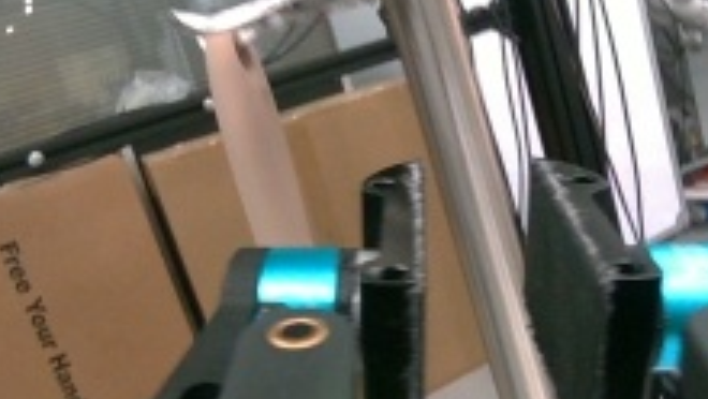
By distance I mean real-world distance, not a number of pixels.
The point at (127, 201) lies at a distance from the point at (85, 204) of about 0.09 metres.
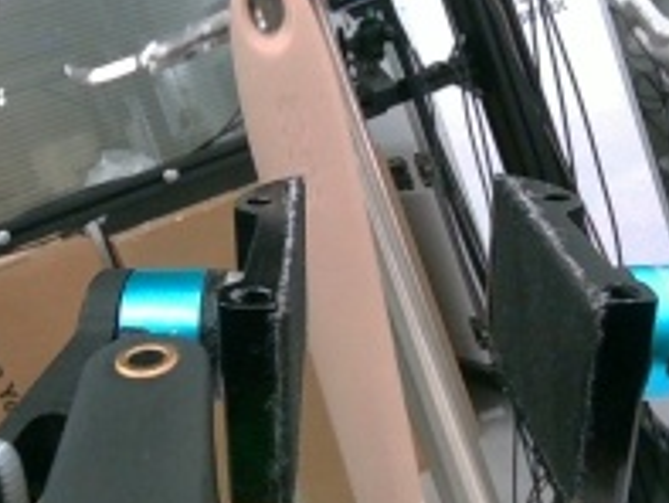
The point at (49, 293) lies at a distance from the point at (416, 226) of about 1.02 metres.
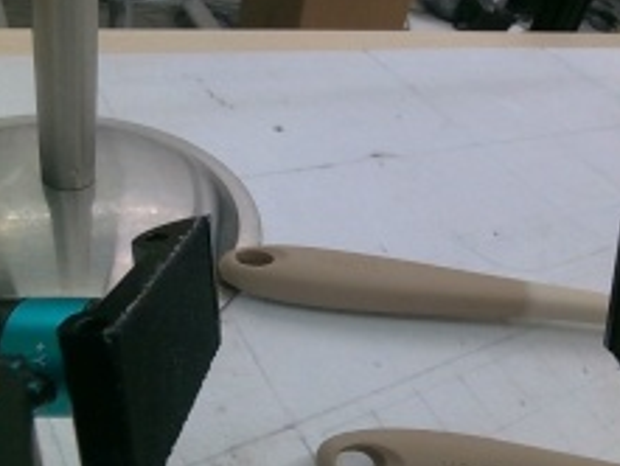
The point at (467, 37) lies at a distance from the point at (537, 225) of about 0.26 metres.
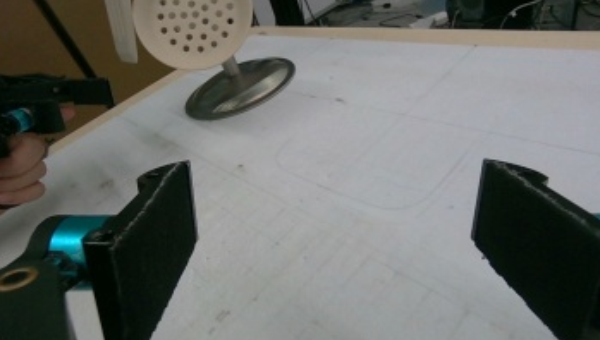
The point at (389, 136) lies at a distance from the point at (74, 93) of about 0.28 metres.
